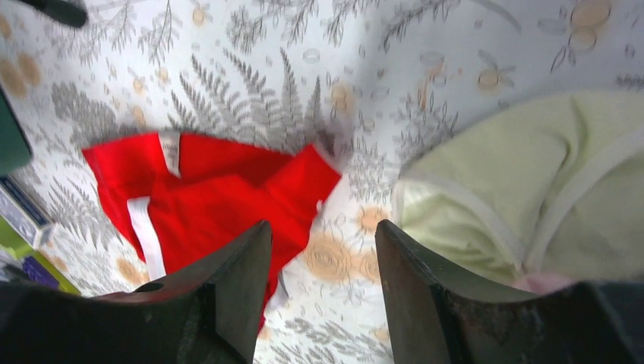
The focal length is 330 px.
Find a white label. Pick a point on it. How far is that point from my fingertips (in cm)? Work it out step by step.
Where the fingertips would meet: at (323, 226), depth ≈ 14.9 cm
White label: at (168, 136), depth ≈ 26.7 cm
Ahead = object depth - fingertip depth = 26.7 - 14.9 = 11.8 cm
Right of the fingertips ≈ -12.7 cm
Down from the fingertips ≈ -5.8 cm
Straight-line distance = √(ahead² + right² + down²) = √(11.8² + (-12.7)² + (-5.8)²) = 18.3 cm
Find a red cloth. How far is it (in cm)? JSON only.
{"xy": [244, 183], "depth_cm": 21.3}
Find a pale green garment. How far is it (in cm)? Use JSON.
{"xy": [519, 200], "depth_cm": 15.4}
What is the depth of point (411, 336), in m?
0.089
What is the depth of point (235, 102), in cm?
22.5
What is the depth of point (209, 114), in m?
0.239
